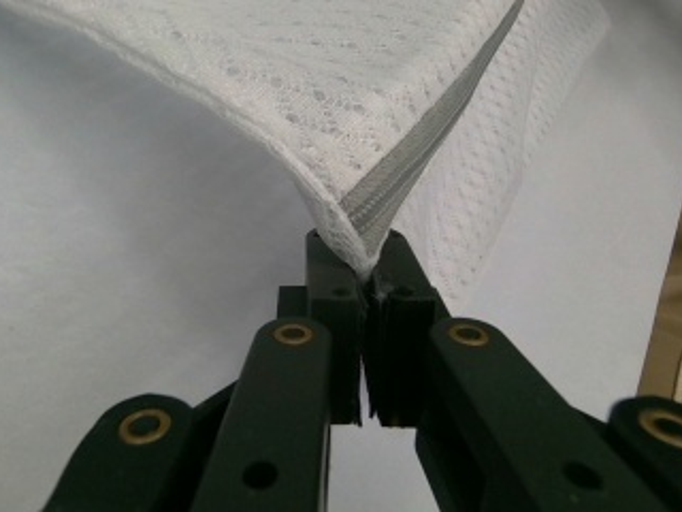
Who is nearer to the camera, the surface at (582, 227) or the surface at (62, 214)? surface at (62, 214)
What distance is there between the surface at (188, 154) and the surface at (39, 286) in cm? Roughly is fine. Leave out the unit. 5
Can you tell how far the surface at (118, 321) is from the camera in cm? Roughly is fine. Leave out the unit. 10
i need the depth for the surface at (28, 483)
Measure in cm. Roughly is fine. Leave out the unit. 9
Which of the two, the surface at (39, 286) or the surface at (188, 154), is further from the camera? surface at (188, 154)
